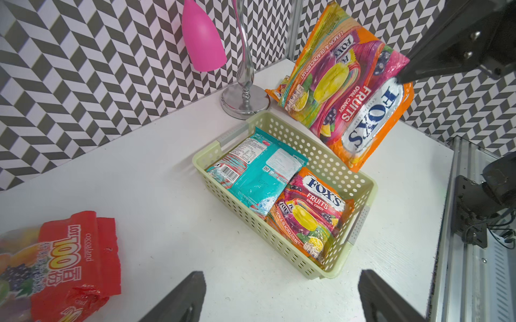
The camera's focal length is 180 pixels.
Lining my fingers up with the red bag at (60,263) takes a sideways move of 273 mm to the left.
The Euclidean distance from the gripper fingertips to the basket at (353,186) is 340 mm.
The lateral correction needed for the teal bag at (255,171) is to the left.
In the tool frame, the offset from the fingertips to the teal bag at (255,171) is 30 mm to the left, 71 mm down and 248 mm forward.
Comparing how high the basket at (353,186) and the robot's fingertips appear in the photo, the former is higher.
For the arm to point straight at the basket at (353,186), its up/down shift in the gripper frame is 113 mm down.
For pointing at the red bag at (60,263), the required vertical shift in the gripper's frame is down.
